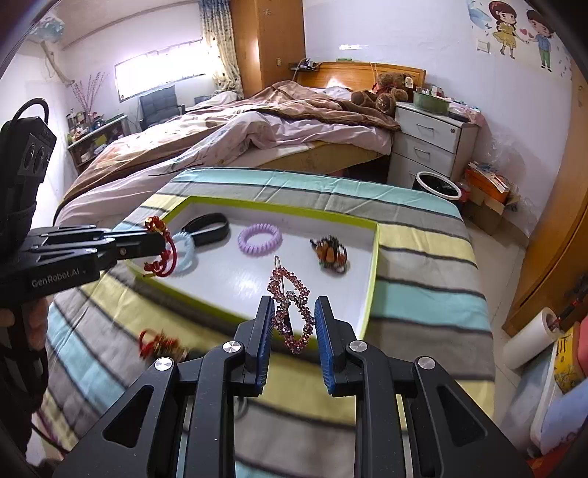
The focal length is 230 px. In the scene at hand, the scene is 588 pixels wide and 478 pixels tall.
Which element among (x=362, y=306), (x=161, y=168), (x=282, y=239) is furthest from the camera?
(x=161, y=168)

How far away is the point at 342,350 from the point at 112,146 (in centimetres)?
176.0

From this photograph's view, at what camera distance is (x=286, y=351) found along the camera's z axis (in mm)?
180

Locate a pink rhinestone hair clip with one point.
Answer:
(292, 305)

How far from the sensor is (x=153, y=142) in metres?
1.039

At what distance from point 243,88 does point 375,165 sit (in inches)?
80.75

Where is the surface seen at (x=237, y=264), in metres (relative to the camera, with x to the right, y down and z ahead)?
(-0.062, 0.021, 0.253)

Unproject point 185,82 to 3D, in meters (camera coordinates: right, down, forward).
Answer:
(-1.318, -2.033, 2.023)

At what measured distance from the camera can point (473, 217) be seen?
1.044 metres

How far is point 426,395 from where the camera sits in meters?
0.049

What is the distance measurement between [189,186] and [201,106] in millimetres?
2398

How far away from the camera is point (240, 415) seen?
0.138m

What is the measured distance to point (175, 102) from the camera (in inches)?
78.15

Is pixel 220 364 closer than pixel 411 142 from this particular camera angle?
Yes

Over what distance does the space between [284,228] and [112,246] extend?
0.211 m

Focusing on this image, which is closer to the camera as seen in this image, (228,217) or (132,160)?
(228,217)

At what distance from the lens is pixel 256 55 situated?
171.0 cm

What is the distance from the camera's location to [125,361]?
0.534 ft
